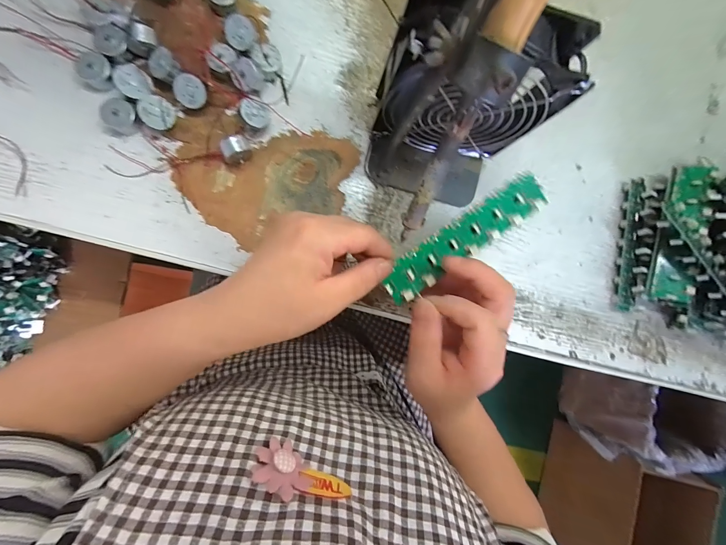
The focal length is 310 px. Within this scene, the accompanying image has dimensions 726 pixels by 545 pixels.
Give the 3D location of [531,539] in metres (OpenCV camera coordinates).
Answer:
(0.147, 0.233, 0.269)

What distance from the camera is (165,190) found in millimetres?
257

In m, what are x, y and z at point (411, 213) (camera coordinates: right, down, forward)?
(0.031, -0.038, 0.198)

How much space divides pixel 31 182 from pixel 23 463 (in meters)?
0.202

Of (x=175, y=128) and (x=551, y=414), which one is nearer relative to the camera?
(x=175, y=128)

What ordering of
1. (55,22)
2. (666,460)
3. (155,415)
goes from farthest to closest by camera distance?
(666,460), (55,22), (155,415)

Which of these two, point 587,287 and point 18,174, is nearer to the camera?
point 18,174

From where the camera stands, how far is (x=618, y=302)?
321 mm

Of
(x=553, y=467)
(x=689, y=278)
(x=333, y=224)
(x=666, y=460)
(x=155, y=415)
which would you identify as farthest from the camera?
(x=553, y=467)

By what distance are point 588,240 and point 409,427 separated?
0.871 feet

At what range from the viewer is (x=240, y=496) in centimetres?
17.2

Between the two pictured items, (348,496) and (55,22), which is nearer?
(348,496)

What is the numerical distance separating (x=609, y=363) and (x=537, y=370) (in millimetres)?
801

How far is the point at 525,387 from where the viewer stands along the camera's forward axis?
3.430ft

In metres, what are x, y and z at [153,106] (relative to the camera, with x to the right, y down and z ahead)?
(-0.163, -0.129, 0.239)

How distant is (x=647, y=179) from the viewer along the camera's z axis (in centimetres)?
32.9

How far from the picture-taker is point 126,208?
25.3 centimetres

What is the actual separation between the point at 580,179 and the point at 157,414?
430mm

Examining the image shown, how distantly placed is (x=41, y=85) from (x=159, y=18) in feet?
0.349

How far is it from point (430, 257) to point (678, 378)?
1.104 feet

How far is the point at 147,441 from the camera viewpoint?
7.33 inches

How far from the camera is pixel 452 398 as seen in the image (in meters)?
0.232

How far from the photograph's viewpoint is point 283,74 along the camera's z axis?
0.275m
